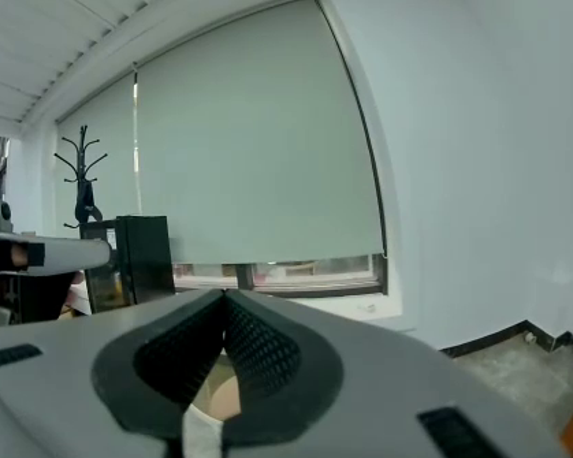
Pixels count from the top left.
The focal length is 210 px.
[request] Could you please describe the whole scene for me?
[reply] The view looks past a dark gripper and a pale grey surface toward a large window with its light roller blinds mostly lowered. On the left there is a black coat stand, a dark box-shaped cabinet and part of a white, arm-like object. A plain white wall runs along the right, with a dark skirting board above a grey floor.
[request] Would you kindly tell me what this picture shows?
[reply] It shows a gripper's view of a white-walled room with a large window covered by pale blinds, and a black coat stand and a dark cabinet on the left.
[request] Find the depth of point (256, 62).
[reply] 1.1 metres
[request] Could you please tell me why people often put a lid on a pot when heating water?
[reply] A lid keeps heat and steam in, so the water boils sooner.
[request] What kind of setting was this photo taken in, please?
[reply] It was taken indoors, in a room with white walls and a large window.
